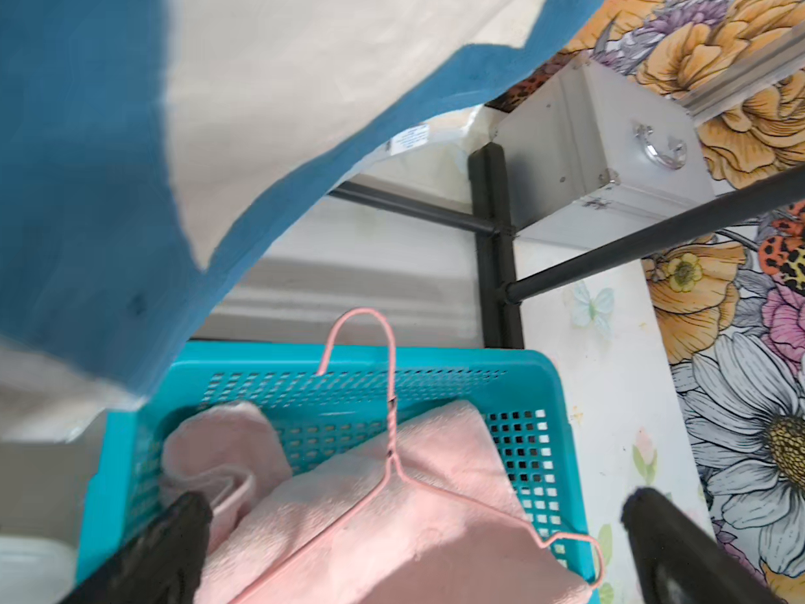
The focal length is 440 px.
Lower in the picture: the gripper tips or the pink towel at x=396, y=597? The pink towel at x=396, y=597.
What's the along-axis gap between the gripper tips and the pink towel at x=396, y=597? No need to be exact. 12 cm.
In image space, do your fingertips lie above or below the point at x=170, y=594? Above.
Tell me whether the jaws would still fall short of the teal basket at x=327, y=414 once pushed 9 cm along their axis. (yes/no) Yes.
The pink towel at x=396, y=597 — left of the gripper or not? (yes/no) Yes.
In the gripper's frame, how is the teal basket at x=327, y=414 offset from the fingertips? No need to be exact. Left 9 cm, down 19 cm, forward 23 cm.
